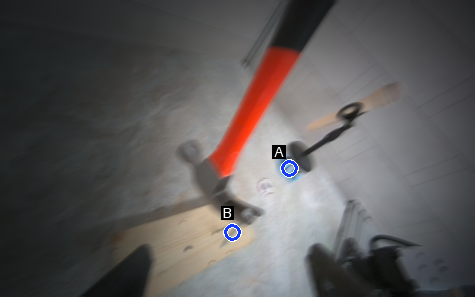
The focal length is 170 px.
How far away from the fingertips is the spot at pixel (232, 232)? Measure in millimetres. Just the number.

158

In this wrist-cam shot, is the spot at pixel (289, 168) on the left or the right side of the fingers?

right

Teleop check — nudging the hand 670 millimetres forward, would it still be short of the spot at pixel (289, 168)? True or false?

False

